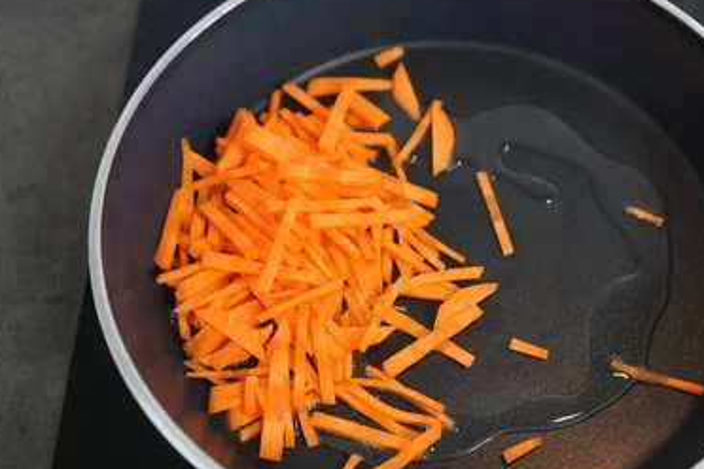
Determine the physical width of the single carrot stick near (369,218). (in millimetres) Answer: My estimate is 5 mm.
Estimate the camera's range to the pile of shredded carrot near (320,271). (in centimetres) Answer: Looks like 56.9 cm.
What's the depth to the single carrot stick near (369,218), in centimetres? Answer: The depth is 57.6 cm.
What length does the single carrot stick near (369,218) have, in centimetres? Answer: Looks like 4.8 cm.
